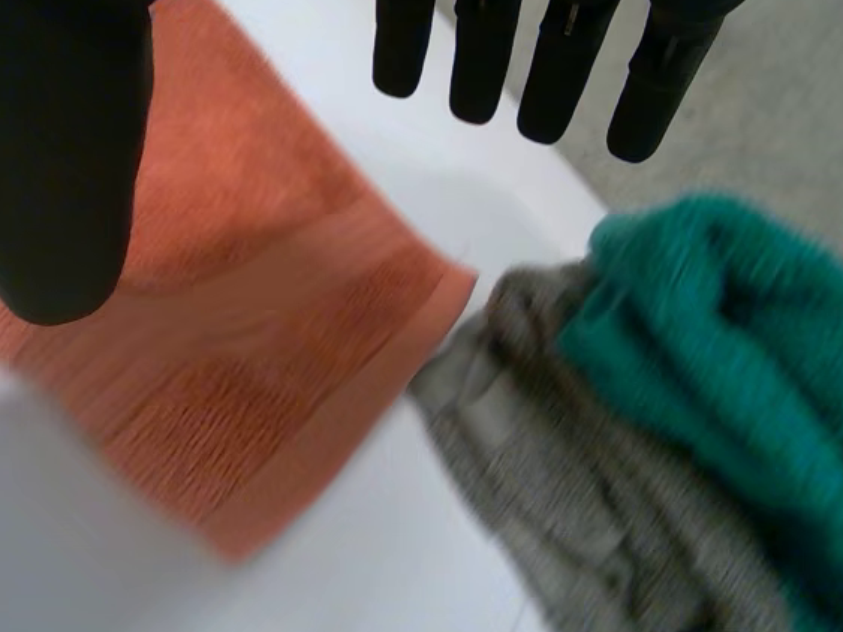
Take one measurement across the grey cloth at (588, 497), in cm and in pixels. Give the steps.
Real span ≈ 7.1 cm
Opposite edges: (507, 549), (669, 446)
Span in the image = √((669 − 507)² + (549 − 446)²) = 192 px
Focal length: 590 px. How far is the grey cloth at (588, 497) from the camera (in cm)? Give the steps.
Distance from the camera = focal length × real span / span in the image = 590 × 7.1 / 192 = 21.8 cm
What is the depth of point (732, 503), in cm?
18.6
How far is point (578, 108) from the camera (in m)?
0.573
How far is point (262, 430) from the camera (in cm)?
18.5
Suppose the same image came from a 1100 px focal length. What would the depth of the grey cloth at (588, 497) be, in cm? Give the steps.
Distance from the camera = focal length × real span / span in the image = 1100 × 7.1 / 192 = 40.7 cm
